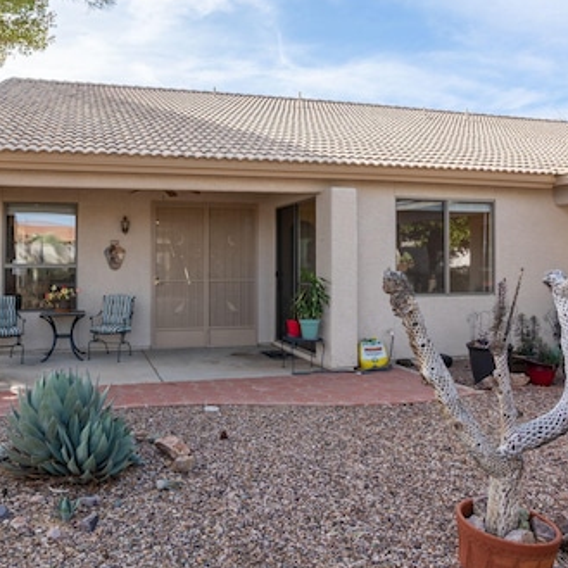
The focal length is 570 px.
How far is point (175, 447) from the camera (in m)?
4.479
